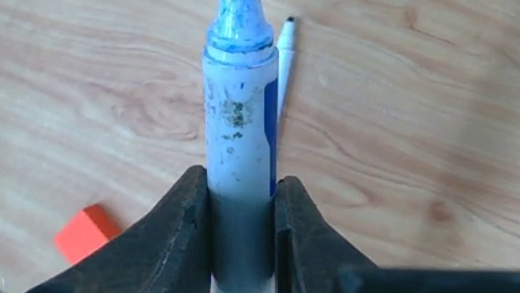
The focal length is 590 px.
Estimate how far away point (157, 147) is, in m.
0.282
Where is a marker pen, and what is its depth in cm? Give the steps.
Pixel: (241, 116)
Edge pixels: (206, 165), (277, 165)
Size in the image = 277 − 206 = 71 px
True size ≈ 1.4 cm
Depth = focal length × true size ÷ size in the image = 590 × 1.4 ÷ 71 = 11.6 cm
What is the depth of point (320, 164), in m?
0.262
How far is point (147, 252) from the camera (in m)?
0.090
